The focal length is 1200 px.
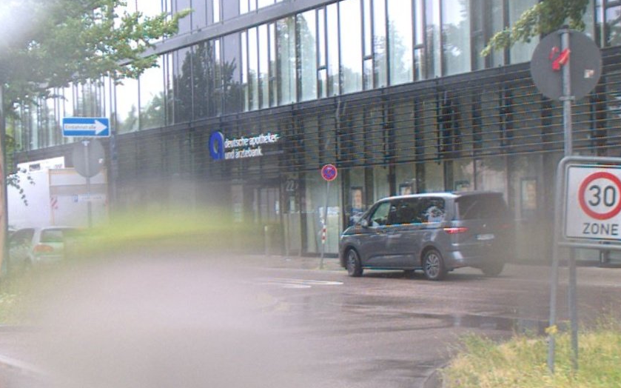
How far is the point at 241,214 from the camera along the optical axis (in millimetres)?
51275

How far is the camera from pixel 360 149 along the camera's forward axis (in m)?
38.5

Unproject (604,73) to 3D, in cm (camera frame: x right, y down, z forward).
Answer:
(710, -277, 2956)

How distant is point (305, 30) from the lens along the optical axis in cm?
4105

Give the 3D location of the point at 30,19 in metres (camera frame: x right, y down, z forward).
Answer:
(-6.01, -3.58, 25.43)

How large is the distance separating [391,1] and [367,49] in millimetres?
2176

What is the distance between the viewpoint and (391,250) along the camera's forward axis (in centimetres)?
2836

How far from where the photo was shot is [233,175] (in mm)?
51177

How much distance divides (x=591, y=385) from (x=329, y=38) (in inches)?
1217

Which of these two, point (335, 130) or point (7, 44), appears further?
point (335, 130)

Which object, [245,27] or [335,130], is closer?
[335,130]

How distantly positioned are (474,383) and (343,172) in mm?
29375

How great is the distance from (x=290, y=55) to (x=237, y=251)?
745cm

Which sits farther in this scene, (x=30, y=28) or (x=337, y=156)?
(x=337, y=156)

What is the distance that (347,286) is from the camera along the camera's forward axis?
2682 cm

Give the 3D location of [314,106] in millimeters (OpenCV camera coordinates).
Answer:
(106, -2813, 40313)

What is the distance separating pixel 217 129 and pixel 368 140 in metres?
11.1

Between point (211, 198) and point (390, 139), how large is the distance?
1792cm

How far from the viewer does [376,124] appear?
36.7 meters

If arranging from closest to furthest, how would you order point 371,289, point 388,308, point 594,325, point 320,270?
point 594,325 < point 388,308 < point 371,289 < point 320,270

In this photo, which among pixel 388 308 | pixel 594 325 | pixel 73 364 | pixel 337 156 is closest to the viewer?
pixel 73 364

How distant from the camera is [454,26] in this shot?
34.5m

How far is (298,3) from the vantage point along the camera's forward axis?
40576 millimetres
